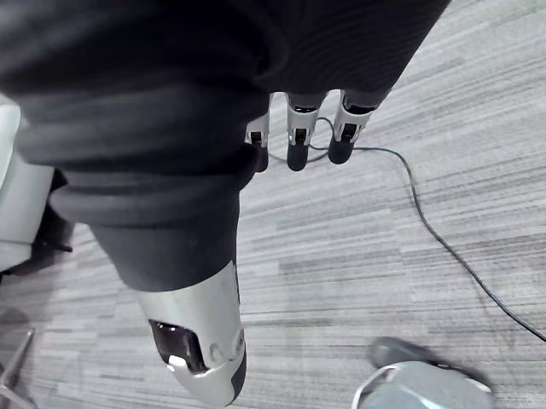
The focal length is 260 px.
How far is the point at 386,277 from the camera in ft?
1.87

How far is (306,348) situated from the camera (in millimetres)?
598

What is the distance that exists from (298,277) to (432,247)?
1.006 ft

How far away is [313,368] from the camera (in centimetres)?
57.8

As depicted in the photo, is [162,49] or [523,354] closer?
[162,49]

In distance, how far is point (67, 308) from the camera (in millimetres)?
1045

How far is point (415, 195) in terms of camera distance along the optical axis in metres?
0.59

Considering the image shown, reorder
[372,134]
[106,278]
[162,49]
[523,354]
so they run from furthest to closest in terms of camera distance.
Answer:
[106,278]
[372,134]
[523,354]
[162,49]

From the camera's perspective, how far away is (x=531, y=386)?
421 millimetres

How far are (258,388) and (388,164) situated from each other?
2.082 ft

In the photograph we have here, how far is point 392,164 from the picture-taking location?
0.64 m

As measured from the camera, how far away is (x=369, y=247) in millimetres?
605

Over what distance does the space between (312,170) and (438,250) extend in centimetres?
36.0

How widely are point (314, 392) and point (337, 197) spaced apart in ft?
1.50

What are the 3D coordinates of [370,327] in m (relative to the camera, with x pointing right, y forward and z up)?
(0.225, 0.554, -0.245)

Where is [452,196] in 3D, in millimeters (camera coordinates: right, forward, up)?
(408, 564, 38)

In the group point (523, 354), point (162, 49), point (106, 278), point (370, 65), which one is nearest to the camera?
point (162, 49)

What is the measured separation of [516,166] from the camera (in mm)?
528

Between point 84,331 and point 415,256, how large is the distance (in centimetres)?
113.1

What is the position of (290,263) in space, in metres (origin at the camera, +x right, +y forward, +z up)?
(0.065, 0.678, -0.131)

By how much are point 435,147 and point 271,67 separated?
692 millimetres

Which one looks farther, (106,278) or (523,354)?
(106,278)

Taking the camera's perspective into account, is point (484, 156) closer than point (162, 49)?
No
